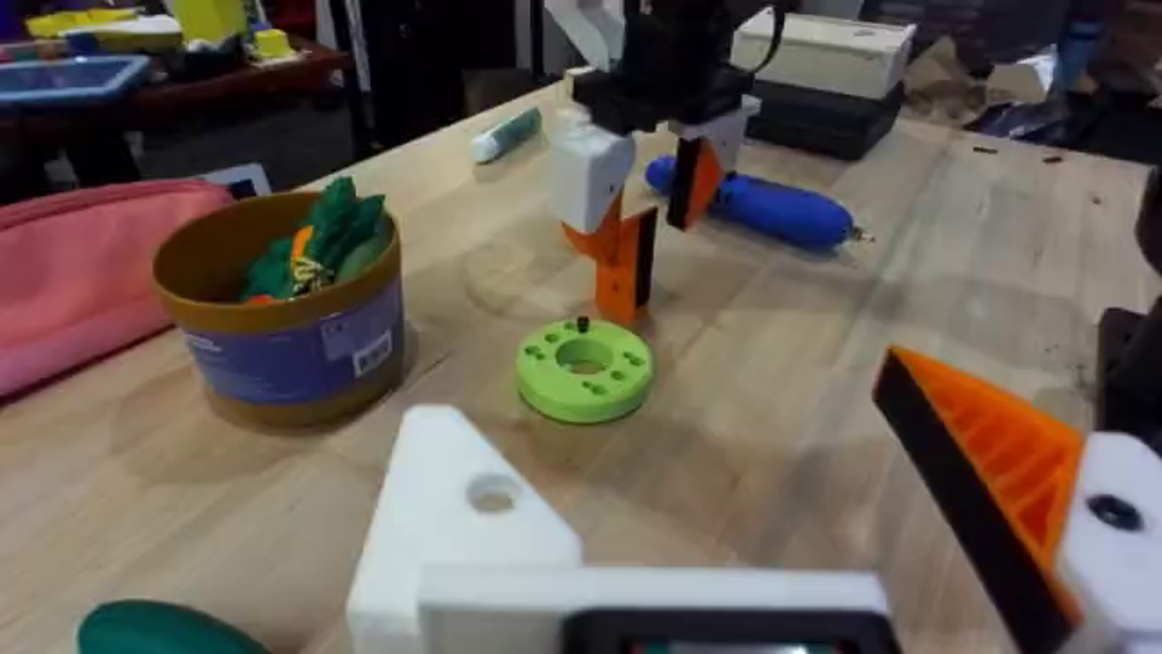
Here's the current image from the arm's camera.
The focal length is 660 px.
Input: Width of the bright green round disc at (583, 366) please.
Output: 3.4 inches.
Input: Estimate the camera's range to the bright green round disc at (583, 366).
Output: 17.7 inches.
